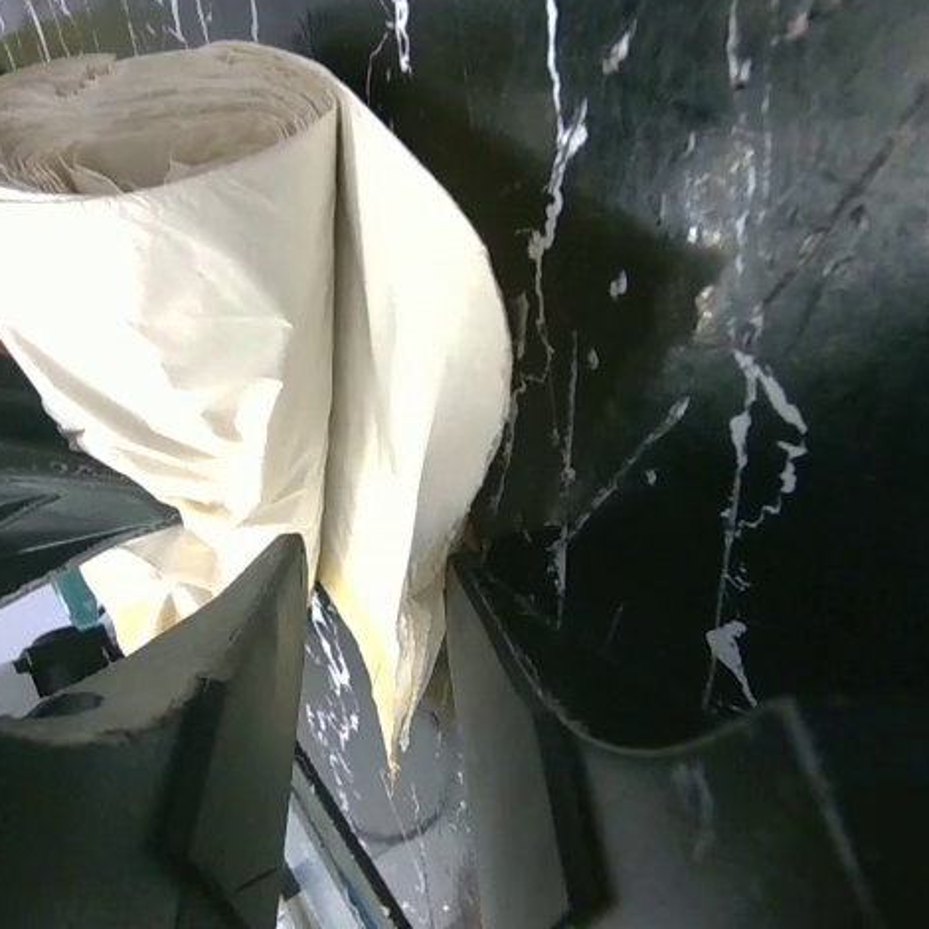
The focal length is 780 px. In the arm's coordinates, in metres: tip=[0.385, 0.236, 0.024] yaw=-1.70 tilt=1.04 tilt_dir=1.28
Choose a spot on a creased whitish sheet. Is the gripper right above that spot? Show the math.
Creased whitish sheet: at (236, 287)
Going straight down, the gripper lands at: (399, 549)
Gap right in the image ~ -0.012 m
Gap up in the image ~ 0.058 m
Image right, in the arm's axes = (cos(yaw), sin(yaw)) = (cos(-1.70), sin(-1.70)) = (-0.129, -0.992)
Image up, in the arm's axes = (-sin(yaw), cos(yaw)) = (0.992, -0.129)
Move = gap right * image right + gap up * image up = -0.012 * (-0.129, -0.992) + 0.058 * (0.992, -0.129) = (0.059, 0.004) m
Goal = tip + move = (0.385, 0.236) + (0.059, 0.004) = (0.444, 0.240) m
Length of the move = sqrt(0.059**2 + 0.004**2) = 0.059 m
Lined up (within 0.02 m)? 0.059 >= 0.02, so no
